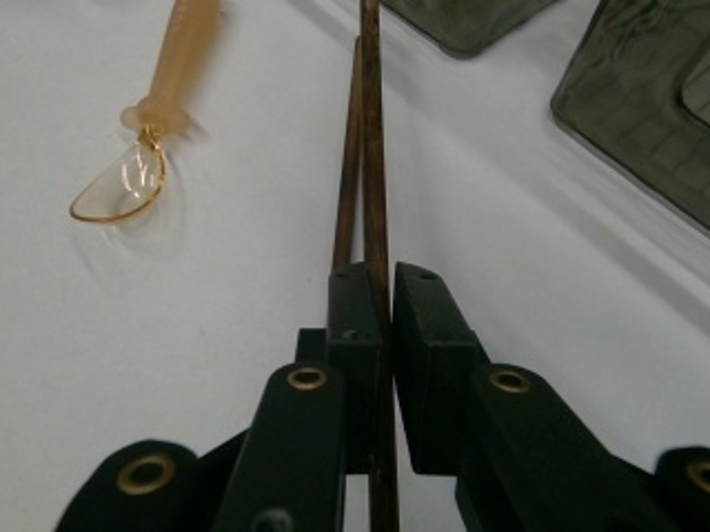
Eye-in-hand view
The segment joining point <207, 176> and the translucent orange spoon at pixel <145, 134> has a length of 1.1 inches.
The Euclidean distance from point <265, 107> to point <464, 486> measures 6.4 inches.
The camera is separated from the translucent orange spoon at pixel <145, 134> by 6.9 inches.
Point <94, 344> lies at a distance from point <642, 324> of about 6.7 inches.
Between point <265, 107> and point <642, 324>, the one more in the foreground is point <642, 324>.
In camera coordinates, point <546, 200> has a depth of 6.7 inches.
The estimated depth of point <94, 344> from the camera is 5.8 inches.
